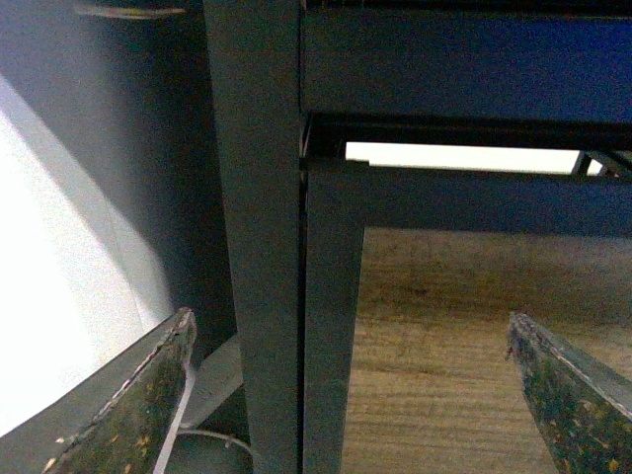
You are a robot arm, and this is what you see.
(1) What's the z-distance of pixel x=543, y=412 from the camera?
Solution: Looks like 0.086 m.
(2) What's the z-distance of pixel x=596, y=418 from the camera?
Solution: Looks like 0.071 m.
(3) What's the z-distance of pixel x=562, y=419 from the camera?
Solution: Looks like 0.080 m.
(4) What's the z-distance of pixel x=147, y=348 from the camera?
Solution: Looks like 0.079 m.
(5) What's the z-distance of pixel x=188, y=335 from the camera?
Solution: Looks like 0.092 m.
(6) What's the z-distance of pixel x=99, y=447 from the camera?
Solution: Looks like 0.064 m.
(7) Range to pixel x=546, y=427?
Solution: Somewhere near 0.086 m.
